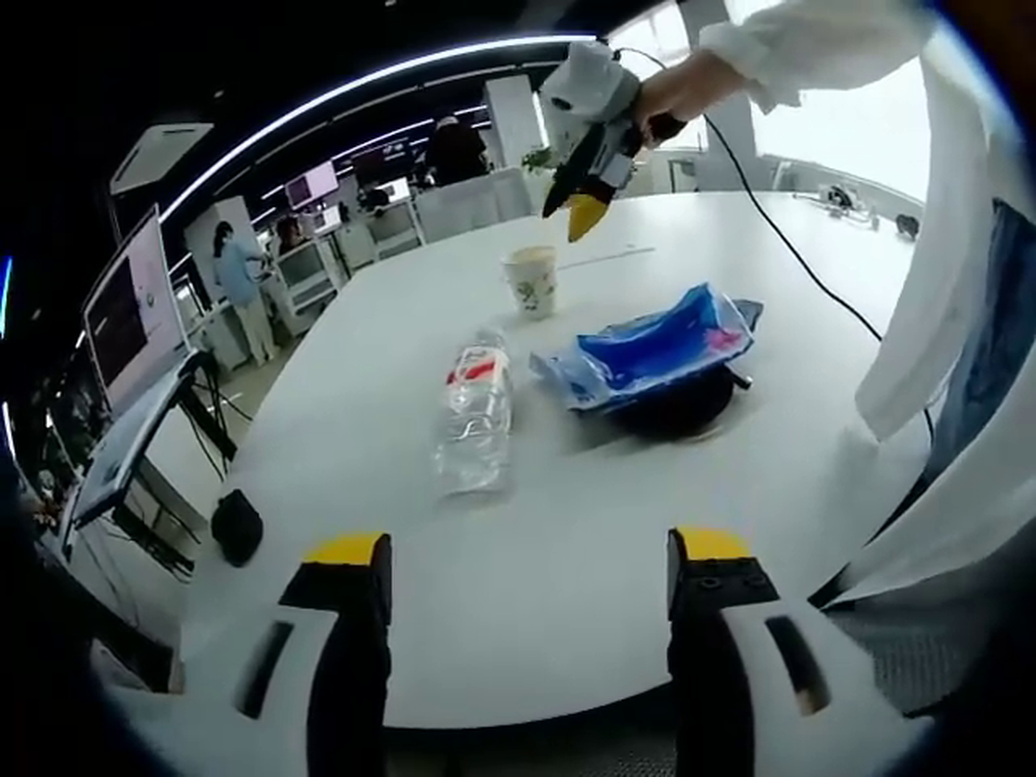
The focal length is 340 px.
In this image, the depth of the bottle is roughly 246mm.
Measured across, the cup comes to 60mm.
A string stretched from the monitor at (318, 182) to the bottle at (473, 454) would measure 3746mm.
